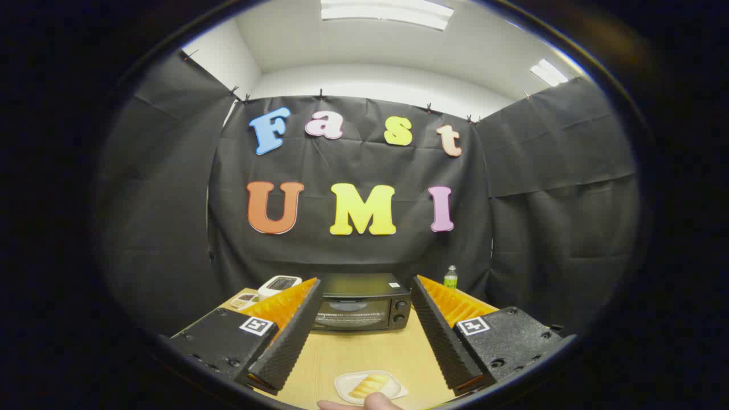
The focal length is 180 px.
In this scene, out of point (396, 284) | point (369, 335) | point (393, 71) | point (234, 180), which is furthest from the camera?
point (393, 71)

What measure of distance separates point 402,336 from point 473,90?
227.0 centimetres

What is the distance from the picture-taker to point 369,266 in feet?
2.957

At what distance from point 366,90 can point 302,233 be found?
3.957ft

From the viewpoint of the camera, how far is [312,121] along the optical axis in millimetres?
964

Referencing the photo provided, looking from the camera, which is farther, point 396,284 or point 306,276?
point 306,276

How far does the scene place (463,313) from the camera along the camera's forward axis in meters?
0.078

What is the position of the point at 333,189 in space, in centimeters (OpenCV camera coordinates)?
(-18.9, -10.3, 94.1)

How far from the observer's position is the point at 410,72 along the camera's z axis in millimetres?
1186

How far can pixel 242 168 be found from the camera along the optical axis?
32.77 inches

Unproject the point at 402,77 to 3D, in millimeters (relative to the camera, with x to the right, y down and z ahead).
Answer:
(287, -1289, 1166)

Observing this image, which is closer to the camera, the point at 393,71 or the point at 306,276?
the point at 306,276

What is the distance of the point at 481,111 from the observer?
4.030 ft

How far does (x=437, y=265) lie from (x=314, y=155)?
1006 millimetres

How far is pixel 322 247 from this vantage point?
87.3 centimetres

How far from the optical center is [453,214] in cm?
102.9

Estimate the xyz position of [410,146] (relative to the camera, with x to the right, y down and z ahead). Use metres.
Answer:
(0.251, -0.430, 1.062)

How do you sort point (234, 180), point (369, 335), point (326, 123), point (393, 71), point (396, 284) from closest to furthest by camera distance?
1. point (369, 335)
2. point (396, 284)
3. point (234, 180)
4. point (326, 123)
5. point (393, 71)

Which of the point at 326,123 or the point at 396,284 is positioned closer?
the point at 396,284

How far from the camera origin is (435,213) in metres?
1.008

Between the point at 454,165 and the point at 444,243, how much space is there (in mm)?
573

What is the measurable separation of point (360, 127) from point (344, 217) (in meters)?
0.634

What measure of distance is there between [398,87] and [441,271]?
155.4cm
